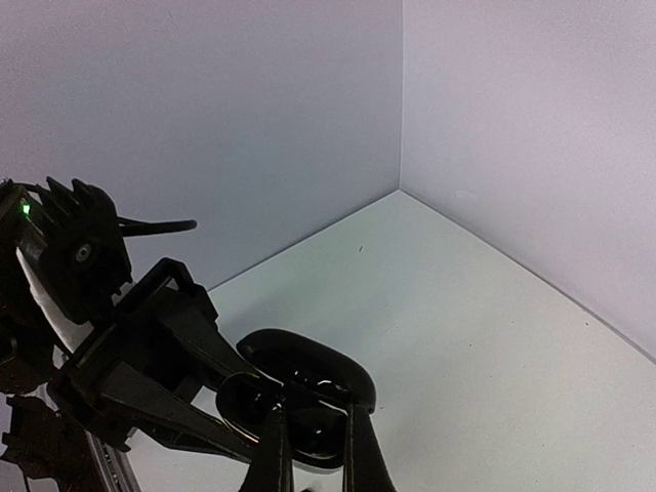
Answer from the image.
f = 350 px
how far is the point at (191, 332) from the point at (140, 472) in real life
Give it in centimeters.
38.3 centimeters.
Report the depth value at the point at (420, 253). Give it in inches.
24.9 inches.
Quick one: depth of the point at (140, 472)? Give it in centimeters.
36.4 centimeters.
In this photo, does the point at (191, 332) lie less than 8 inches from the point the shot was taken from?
Yes.
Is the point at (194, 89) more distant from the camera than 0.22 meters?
Yes.
